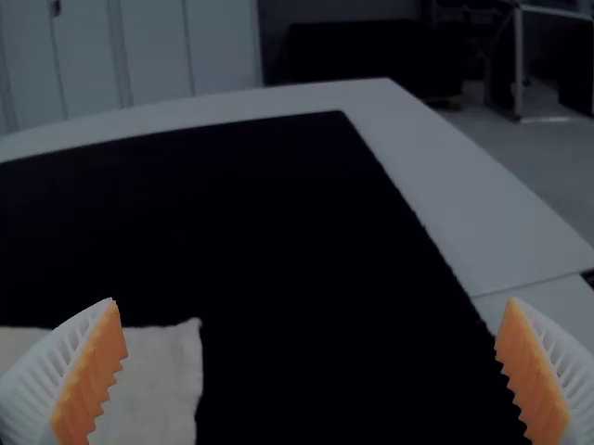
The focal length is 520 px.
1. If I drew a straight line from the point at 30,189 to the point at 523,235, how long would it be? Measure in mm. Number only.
683
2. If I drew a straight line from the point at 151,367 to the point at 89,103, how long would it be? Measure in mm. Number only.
3380
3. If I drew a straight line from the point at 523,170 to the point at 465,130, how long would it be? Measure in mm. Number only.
591
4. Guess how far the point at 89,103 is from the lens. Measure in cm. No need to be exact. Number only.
326
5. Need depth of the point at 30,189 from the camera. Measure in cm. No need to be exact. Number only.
68
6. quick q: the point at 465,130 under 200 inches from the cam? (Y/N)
Y
